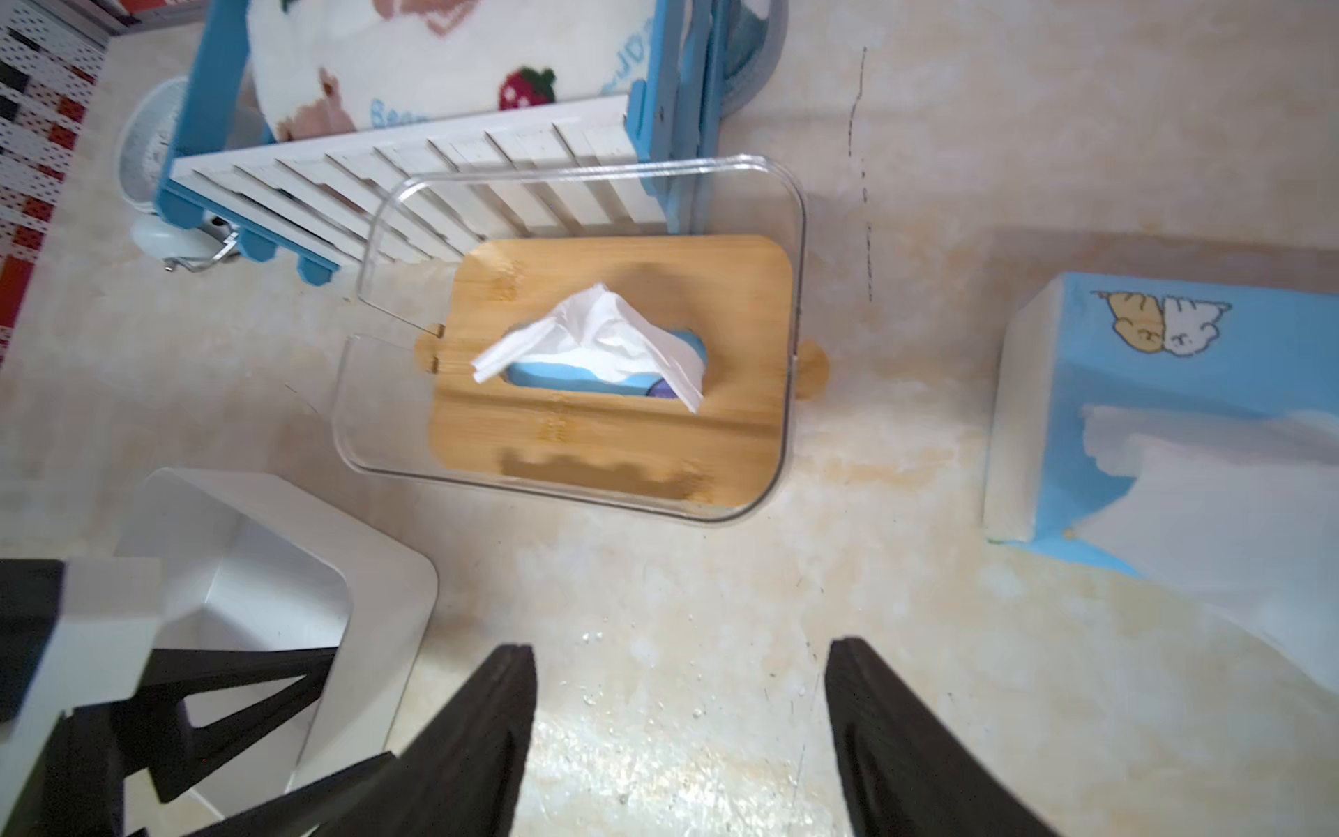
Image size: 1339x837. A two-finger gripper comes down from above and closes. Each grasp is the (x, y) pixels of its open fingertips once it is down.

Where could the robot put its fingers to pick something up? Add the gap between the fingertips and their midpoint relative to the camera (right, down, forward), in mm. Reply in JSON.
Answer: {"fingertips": [[597, 402], [618, 275]], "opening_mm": 54, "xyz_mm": [-29, -30, 204]}

